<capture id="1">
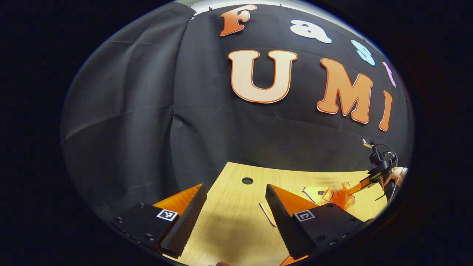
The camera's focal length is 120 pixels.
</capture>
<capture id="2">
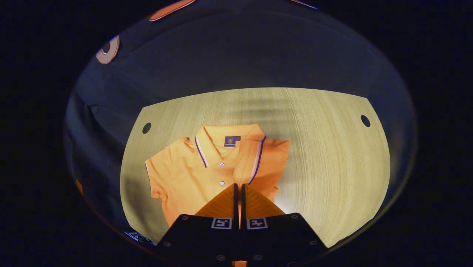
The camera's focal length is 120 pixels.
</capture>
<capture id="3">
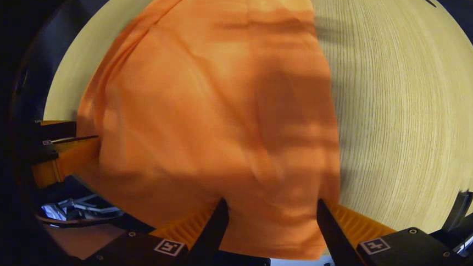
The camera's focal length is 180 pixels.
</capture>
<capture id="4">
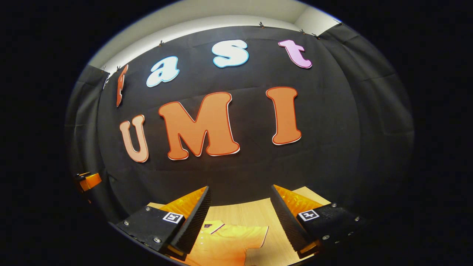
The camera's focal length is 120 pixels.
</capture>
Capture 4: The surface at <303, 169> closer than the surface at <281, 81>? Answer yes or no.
No

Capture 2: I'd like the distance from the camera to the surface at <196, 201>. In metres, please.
0.230 m

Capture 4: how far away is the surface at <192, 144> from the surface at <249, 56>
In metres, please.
0.592 m

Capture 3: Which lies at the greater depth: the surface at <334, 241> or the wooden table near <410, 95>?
The wooden table near <410, 95>

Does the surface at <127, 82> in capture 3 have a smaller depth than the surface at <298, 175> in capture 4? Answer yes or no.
Yes

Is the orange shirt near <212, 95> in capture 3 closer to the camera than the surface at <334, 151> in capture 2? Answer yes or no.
Yes

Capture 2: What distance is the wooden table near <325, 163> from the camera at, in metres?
0.218 m

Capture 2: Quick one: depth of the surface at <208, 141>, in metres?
0.306 m

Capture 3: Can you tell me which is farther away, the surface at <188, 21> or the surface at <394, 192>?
The surface at <188, 21>

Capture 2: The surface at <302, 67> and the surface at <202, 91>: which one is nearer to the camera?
The surface at <302, 67>

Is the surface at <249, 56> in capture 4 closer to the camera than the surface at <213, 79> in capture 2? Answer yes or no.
No

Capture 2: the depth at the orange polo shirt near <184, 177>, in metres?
0.265 m

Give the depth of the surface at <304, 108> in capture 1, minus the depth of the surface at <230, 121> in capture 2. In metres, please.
0.136 m

